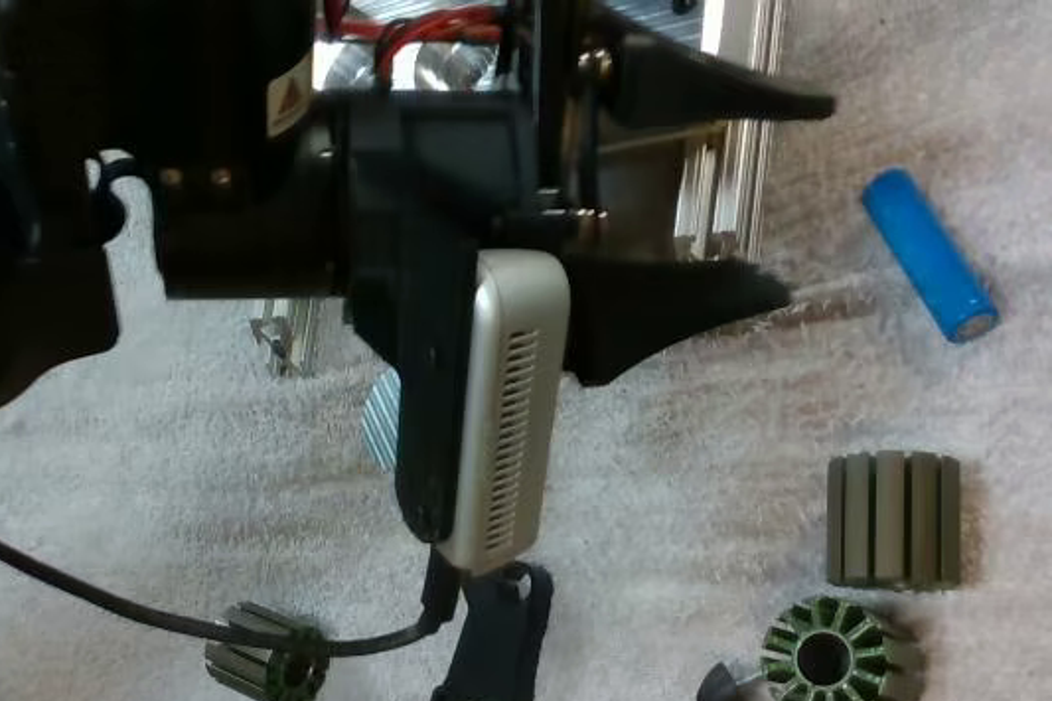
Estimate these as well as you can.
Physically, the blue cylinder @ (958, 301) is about 6.6 centimetres in length.
